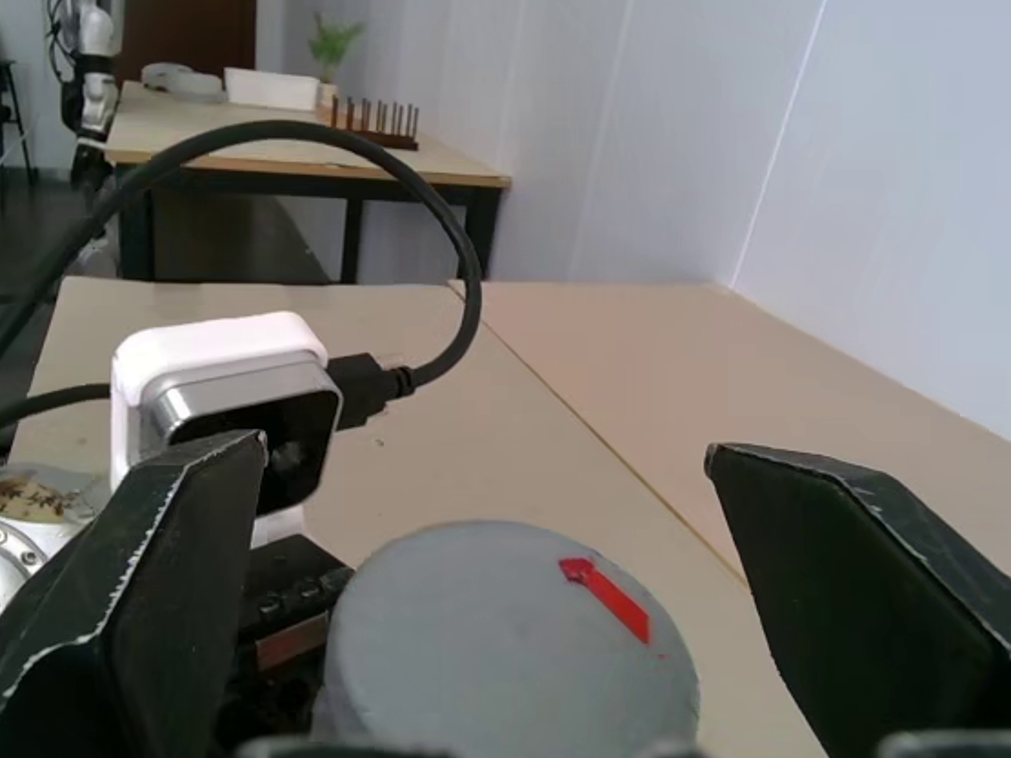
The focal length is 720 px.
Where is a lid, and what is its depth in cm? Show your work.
Position in the image: (511, 660)
Endpoints: (329, 631), (700, 697)
Span in the image = sqrt((700 - 329)^2 + (697 - 631)^2) = 377 px
Real span: about 4.9 cm
Distance = focal length * real span / span in the image = 720 * 4.9 / 377 = 9.4 cm
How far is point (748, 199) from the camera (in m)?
0.863
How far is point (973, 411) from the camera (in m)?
0.647
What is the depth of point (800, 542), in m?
0.081
